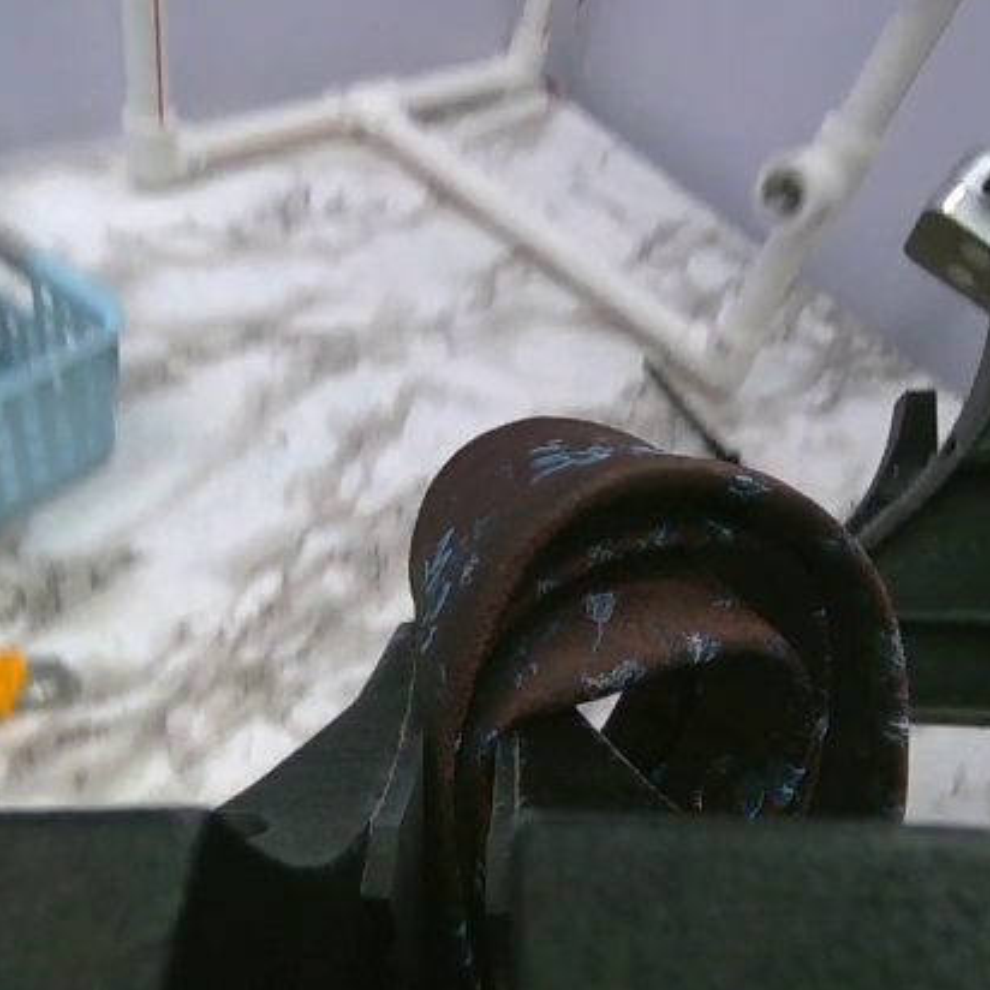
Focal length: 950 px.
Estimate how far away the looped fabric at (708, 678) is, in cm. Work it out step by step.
Real span ≈ 5.7 cm
Edge pixels: (423, 723), (902, 649)
Span in pixels = √((902 - 423)² + (723 - 649)²) = 485 px
Distance = focal length · real span / span in pixels = 950 · 5.7 / 485 = 11.2 cm
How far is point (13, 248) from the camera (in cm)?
43.8
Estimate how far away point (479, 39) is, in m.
0.815
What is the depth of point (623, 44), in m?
0.855
